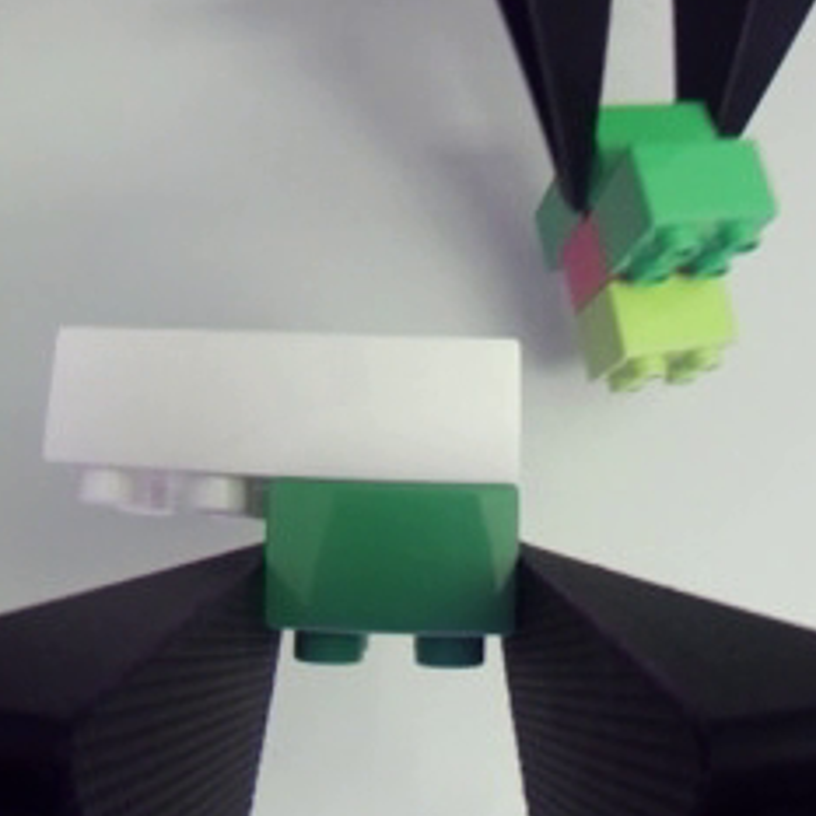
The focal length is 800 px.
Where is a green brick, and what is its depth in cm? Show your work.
Location: (400, 541)
Edges: (388, 631), (393, 484)
Size in the image = sqrt((393 - 388)**2 + (631 - 484)**2) = 147 px
Actual size ~ 1.9 cm
Distance = focal length * actual size / size in the image = 800 * 1.9 / 147 = 10.3 cm
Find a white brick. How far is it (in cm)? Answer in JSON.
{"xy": [285, 400], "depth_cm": 10.5}
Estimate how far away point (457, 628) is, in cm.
9.8
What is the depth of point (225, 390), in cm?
10.5
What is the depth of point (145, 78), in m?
0.284
